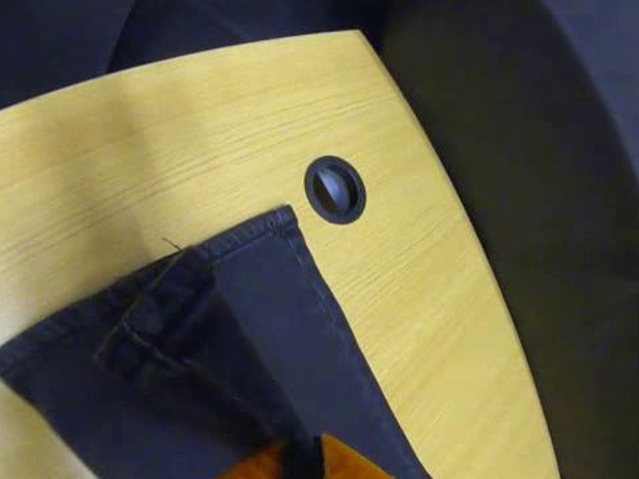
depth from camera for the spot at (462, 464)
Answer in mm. 319 millimeters.
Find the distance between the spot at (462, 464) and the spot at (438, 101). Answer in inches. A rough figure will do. 15 inches.
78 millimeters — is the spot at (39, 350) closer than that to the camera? No.
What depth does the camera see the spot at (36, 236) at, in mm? 185 millimeters.
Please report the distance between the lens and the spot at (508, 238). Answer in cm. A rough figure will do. 37 centimeters.
